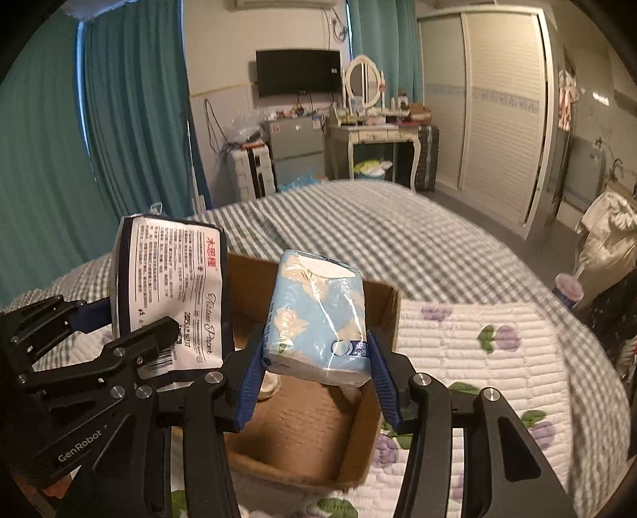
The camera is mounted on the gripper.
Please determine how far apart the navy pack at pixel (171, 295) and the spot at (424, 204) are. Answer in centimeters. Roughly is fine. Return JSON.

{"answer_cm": 55}

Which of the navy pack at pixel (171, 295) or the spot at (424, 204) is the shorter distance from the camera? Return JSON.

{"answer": "navy pack at pixel (171, 295)"}

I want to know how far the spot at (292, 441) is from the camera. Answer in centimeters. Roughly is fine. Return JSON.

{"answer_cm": 20}

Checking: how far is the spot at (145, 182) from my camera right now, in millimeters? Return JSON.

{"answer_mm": 1612}

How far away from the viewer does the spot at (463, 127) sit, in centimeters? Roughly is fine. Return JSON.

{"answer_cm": 173}

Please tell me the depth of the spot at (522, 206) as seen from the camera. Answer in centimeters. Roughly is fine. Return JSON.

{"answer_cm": 146}

